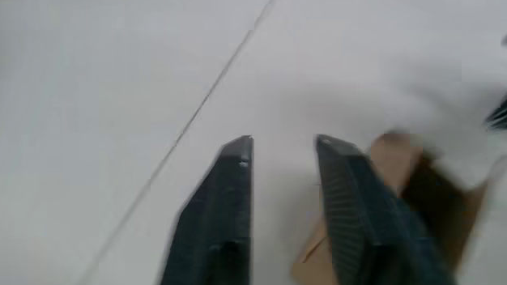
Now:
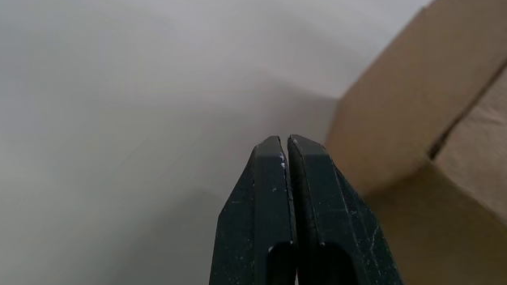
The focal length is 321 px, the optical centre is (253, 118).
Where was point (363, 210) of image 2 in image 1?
on the gripper
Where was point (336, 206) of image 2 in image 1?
on the gripper
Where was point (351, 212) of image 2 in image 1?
on the gripper
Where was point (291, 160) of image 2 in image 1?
on the gripper
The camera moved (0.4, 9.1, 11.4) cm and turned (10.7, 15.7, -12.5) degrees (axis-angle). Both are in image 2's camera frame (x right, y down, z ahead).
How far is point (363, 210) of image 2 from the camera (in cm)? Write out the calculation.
Match in image 1: it moves with the camera, so can't triangulate
Depth ≈ 6.3 cm
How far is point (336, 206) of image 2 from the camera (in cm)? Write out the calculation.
Match in image 1: it moves with the camera, so can't triangulate
Depth ≈ 6.3 cm
